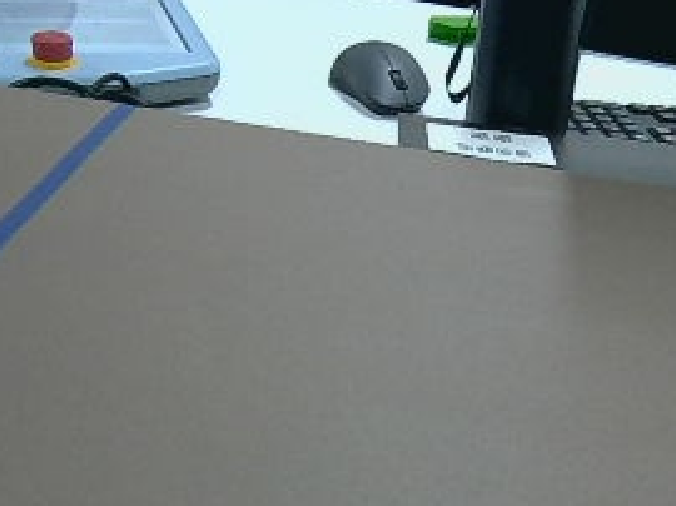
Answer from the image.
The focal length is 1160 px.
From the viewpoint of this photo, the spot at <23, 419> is 374 mm away.
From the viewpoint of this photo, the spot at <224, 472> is 357 mm away.
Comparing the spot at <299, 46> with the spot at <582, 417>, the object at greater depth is the spot at <299, 46>.
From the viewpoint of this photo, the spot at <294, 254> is 487 mm away.
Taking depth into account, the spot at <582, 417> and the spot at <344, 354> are 89 mm apart.
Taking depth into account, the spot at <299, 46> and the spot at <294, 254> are 593 mm apart.
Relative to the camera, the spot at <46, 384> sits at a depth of 391 mm.
